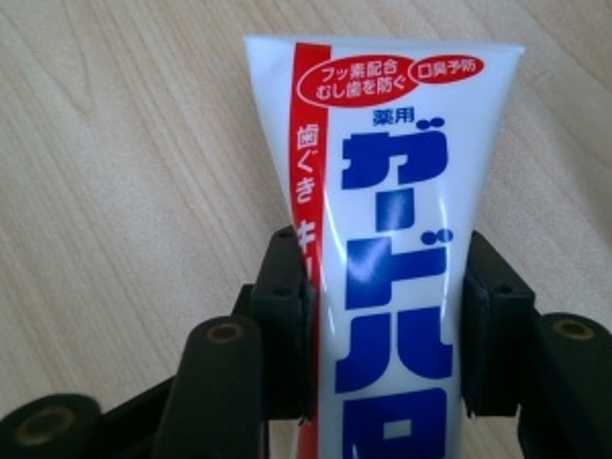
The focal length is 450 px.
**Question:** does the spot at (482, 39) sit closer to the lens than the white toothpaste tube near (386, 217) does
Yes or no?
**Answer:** no

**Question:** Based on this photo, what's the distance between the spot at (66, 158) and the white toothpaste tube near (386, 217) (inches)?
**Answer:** approximately 3.6 in

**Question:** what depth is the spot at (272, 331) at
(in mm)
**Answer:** approximately 73 mm

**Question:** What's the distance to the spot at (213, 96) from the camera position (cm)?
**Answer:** approximately 12.0 cm

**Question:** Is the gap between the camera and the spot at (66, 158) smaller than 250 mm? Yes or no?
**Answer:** yes

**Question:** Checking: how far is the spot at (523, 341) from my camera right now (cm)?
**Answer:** approximately 7.1 cm

